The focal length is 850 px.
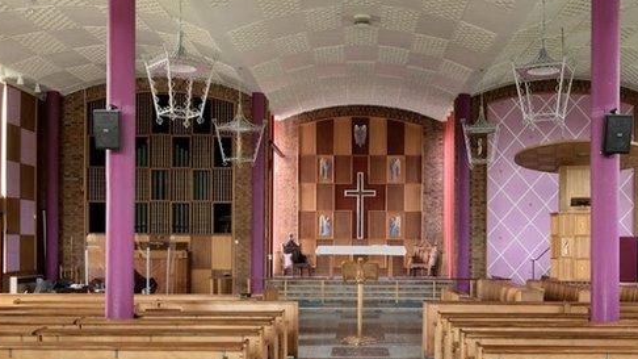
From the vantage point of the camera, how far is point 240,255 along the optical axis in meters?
18.6

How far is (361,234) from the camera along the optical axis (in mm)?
21314

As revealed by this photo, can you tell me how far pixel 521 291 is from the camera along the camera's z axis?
34.2ft

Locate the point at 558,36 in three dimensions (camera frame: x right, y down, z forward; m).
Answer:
(3.82, -2.28, 13.27)

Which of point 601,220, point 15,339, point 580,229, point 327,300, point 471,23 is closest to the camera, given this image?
point 15,339

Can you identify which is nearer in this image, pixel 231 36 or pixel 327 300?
pixel 231 36

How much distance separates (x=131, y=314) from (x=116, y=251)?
557mm

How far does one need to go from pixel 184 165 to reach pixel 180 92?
162 centimetres

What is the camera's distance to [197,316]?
738 cm

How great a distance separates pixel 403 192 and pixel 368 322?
8709 mm

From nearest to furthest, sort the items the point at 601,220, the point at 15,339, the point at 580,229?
the point at 15,339
the point at 601,220
the point at 580,229

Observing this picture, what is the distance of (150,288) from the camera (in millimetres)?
16153

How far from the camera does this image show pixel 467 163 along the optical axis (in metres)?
17.9

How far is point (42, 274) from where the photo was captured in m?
17.9

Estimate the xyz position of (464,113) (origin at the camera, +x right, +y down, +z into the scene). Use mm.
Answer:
(3050, -1379, 17626)

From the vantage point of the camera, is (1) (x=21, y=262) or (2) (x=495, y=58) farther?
(1) (x=21, y=262)

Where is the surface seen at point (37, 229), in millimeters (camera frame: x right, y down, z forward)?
(-5789, 1018, 17936)

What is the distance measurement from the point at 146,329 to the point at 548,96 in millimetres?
13900

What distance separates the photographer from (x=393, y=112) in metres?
21.3

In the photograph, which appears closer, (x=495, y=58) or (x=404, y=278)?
(x=495, y=58)

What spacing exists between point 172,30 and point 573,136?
30.3 ft

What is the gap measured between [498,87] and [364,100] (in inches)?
139

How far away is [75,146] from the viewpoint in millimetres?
18706
